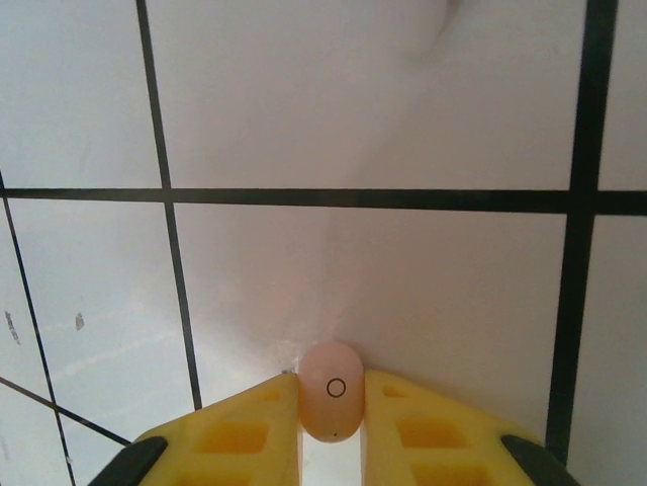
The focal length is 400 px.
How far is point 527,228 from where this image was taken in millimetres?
70

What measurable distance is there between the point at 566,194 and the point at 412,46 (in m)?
0.037

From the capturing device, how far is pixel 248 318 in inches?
4.28

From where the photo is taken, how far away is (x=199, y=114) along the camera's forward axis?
10.1 cm

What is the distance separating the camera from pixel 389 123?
0.077 m

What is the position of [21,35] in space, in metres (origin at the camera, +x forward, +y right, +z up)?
(0.131, -0.099, 0.070)

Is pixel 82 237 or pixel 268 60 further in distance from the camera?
pixel 82 237

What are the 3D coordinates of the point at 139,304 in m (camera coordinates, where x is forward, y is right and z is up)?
(0.133, -0.061, -0.019)

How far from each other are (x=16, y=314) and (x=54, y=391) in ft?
0.130

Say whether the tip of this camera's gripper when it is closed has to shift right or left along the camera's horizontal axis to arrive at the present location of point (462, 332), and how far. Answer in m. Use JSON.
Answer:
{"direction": "right", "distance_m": 0.026}

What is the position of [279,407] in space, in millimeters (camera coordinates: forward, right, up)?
(73, -8, -29)

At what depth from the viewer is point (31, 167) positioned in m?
0.147

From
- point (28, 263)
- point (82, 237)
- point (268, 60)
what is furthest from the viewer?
point (28, 263)

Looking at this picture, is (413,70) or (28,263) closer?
(413,70)

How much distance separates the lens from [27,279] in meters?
0.170

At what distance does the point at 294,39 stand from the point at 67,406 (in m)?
0.186

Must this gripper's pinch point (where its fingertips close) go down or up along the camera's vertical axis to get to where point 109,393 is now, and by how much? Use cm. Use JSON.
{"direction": "down", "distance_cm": 2.3}

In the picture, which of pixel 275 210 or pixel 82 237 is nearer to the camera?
pixel 275 210

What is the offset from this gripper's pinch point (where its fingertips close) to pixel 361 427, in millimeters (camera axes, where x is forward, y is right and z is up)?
(3, 7, -9)

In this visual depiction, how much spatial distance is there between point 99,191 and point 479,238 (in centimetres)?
11.7

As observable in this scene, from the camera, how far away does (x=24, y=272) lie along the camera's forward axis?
0.170m

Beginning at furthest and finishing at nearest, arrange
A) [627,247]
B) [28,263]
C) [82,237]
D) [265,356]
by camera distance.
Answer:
1. [28,263]
2. [82,237]
3. [265,356]
4. [627,247]

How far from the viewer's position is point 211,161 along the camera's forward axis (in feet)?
0.335

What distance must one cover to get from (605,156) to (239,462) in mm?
72

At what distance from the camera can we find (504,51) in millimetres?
65

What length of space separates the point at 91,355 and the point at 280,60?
13.8 centimetres

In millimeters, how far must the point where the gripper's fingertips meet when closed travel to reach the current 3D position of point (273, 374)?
22
